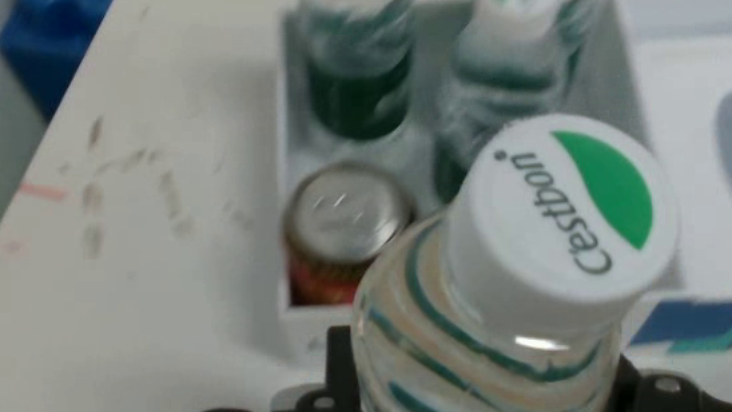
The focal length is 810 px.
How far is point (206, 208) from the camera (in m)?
0.50
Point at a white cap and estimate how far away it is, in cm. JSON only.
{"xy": [568, 228], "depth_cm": 13.0}
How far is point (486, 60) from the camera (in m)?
0.34
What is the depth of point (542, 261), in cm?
12.7
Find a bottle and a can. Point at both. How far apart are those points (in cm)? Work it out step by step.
Bottle: at (492, 363), depth ~ 14.6 cm
Can: at (339, 236), depth ~ 35.6 cm
Gap across the image ~ 4.1 cm
Depth gap = 35.6 - 14.6 = 21.0 cm
Straight-line distance = sqrt(gap across the image**2 + depth gap**2) = sqrt(4.1**2 + 21.0**2) = 21.4 cm
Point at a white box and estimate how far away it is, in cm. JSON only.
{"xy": [305, 324], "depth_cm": 38.8}
